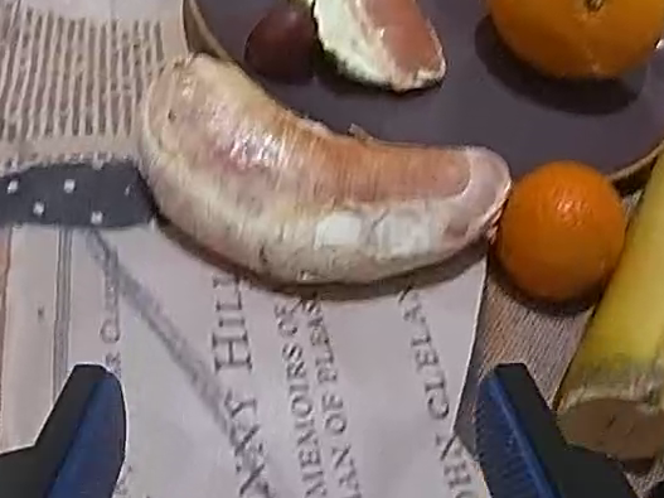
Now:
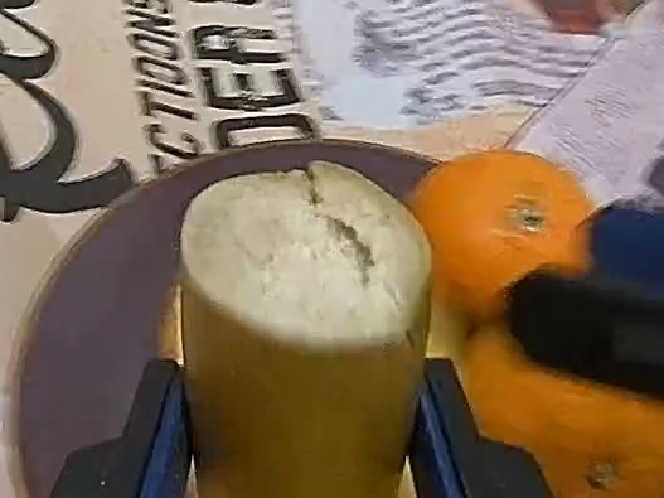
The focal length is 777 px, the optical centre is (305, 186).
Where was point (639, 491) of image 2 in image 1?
[624, 15]
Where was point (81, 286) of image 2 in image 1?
out of view
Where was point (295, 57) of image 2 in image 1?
out of view
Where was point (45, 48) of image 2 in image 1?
out of view
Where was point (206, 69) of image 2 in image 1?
out of view
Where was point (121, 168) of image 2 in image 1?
out of view
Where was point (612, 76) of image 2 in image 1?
out of view
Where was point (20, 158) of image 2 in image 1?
out of view
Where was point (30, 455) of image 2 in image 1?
out of view
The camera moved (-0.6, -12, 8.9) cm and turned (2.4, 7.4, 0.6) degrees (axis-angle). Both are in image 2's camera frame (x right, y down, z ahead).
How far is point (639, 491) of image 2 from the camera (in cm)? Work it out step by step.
In image 1: (624, 15)
Lens distortion: too large to triangulate
Depth: about 16.7 cm
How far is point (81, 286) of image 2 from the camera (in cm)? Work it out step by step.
In image 1: out of view, so can't triangulate
Depth: about 20.4 cm
